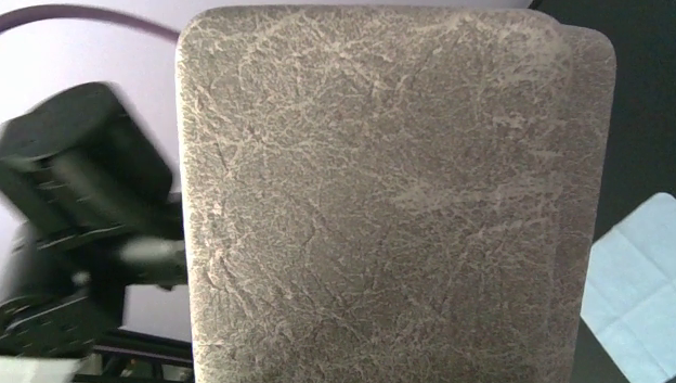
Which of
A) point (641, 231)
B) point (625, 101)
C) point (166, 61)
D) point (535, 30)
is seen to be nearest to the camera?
point (535, 30)

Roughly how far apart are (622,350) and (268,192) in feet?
1.493

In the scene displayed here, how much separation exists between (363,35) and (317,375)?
58 millimetres

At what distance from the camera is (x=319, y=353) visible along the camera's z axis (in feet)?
0.269

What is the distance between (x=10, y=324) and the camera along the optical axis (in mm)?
271

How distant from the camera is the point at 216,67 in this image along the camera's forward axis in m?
0.073

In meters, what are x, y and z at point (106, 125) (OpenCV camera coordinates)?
(-0.106, -0.030, 0.218)

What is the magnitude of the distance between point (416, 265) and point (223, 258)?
3.2cm

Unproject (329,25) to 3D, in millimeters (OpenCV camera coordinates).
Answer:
(-1, -25, 71)

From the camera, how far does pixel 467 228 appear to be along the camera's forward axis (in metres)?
0.076

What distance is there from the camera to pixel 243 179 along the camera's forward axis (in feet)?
0.251

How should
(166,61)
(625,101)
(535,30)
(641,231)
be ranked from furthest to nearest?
(166,61) → (625,101) → (641,231) → (535,30)

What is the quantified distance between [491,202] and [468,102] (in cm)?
1.7

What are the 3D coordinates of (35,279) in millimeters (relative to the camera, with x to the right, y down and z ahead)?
(-170, 49, 269)

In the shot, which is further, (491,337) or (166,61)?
(166,61)

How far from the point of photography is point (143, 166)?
0.239 metres

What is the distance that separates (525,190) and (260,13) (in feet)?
0.165

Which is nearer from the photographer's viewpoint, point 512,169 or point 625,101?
point 512,169

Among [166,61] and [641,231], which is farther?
[166,61]

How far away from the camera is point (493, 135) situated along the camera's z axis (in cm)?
7.3

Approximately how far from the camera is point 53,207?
0.233 metres

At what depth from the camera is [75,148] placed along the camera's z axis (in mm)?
210
